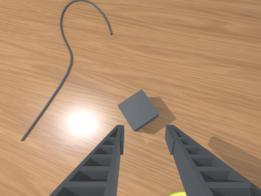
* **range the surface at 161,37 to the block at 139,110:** 16 centimetres
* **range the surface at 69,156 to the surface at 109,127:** 8 centimetres
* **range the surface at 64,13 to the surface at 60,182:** 34 centimetres
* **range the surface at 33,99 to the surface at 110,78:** 15 centimetres
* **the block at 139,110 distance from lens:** 17 centimetres
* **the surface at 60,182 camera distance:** 20 centimetres
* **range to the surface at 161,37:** 25 centimetres
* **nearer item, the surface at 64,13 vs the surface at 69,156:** the surface at 69,156
